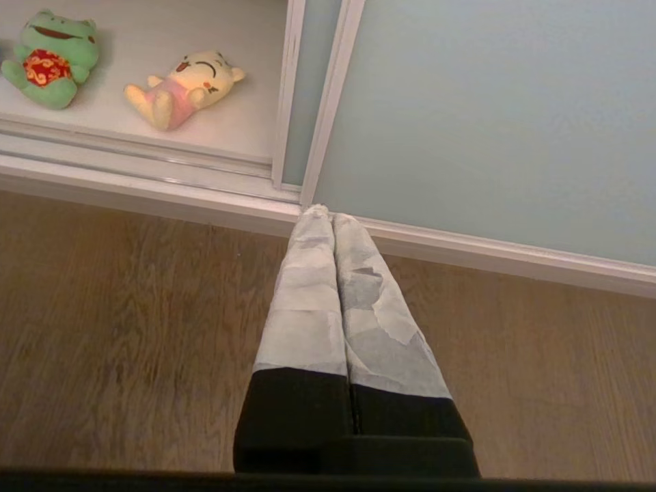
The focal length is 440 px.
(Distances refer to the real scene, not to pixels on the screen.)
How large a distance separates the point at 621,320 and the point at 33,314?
3.543 feet

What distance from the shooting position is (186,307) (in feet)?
2.405

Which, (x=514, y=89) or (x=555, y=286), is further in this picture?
(x=555, y=286)

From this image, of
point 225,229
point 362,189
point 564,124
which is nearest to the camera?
point 564,124

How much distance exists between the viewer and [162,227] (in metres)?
0.787

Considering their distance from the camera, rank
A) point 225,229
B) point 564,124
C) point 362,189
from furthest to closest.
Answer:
1. point 225,229
2. point 362,189
3. point 564,124

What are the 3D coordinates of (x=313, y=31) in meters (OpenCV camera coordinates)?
(-0.016, -0.231, 0.471)

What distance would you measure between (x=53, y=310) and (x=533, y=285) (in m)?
0.879

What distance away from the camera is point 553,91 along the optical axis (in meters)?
0.496

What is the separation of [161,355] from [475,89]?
0.591m

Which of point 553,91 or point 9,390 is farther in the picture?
point 9,390

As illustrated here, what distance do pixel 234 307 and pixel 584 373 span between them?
648 mm

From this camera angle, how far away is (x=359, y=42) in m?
0.446

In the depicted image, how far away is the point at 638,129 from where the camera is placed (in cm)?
54.5

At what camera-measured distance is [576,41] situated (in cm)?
44.0

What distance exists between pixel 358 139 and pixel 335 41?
0.150m

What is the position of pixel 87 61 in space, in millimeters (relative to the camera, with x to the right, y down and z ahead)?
(-436, -335, 754)

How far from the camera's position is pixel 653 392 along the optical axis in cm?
84.9

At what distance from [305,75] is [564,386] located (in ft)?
2.312

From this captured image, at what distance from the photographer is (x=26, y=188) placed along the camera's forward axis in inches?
29.47

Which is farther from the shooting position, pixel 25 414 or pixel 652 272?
pixel 652 272

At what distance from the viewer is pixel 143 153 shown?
2.501 ft

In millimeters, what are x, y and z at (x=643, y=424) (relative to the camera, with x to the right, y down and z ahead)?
(556, 316, 819)
